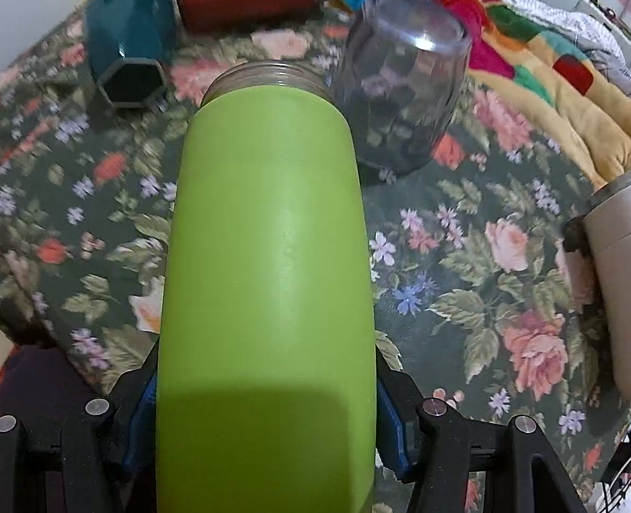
Operator: By what amount is the tumbler at (406, 77) deeper than the point at (413, 507)? Tell me briefly.
Robot: I'd say 7.8 cm.
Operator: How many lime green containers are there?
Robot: One
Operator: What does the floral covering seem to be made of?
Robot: Fabric
Operator: I need the actual distance from the tumbler at (406, 77) to the faceted cup at (130, 39), not the on-screen one. Tell me briefly.
Robot: My estimate is 15.4 cm.
Operator: Tell me which of the faceted cup at (130, 39) and the held cup at (266, 313) sits nearer to the lens. Tell me briefly.
Robot: I'd say the held cup.
Operator: Kindly provide the distance between the point at (130, 203) and the green cup at (266, 280). Tell me briefly.
Robot: Somewhere around 12.9 cm.
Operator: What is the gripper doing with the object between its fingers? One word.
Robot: Grasping
